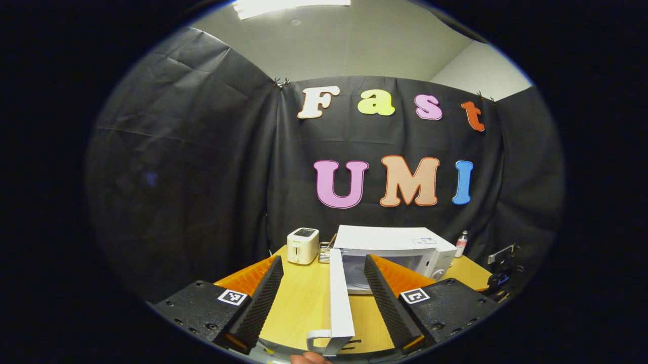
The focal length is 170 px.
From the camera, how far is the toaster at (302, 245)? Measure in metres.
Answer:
0.698 metres
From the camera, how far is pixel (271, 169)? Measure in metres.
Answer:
1.022 metres
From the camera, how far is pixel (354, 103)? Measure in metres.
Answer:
0.944 metres
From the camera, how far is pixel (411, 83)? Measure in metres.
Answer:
0.860 metres
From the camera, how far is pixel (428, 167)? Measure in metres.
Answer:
0.809 metres
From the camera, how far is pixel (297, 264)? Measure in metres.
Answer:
0.711 metres
